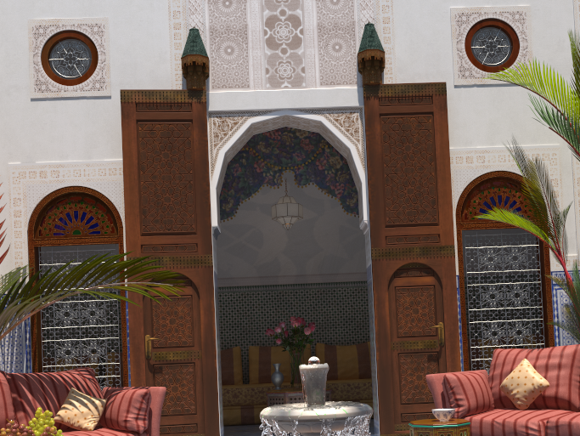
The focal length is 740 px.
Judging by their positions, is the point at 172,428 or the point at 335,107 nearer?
the point at 172,428

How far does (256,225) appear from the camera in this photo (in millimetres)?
7523

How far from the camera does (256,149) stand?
5555 millimetres

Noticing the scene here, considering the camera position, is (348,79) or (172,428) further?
(348,79)

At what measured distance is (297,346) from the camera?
19.4ft

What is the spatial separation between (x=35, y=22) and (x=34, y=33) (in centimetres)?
8

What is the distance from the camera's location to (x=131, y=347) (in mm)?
4905

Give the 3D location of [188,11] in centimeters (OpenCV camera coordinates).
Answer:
(-70, -141, 545)

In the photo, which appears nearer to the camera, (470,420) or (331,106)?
(470,420)

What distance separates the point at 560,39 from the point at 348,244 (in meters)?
2.87

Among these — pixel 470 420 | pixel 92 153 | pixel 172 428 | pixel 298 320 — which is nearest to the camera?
pixel 470 420

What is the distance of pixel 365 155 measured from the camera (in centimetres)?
528

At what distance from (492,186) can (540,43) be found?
1073 mm

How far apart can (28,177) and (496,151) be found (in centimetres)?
323

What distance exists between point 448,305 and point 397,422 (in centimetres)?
87

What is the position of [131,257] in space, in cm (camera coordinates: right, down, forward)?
(-106, 27, 502)

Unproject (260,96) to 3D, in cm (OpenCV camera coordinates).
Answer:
(-20, -82, 533)

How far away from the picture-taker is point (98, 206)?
522 cm

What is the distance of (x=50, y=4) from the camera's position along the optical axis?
5459 mm

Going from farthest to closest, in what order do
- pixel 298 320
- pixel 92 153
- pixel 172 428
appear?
pixel 298 320 > pixel 92 153 > pixel 172 428

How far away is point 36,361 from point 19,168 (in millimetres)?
1321

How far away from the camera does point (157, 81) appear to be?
5365 millimetres

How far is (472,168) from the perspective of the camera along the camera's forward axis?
5.27 m
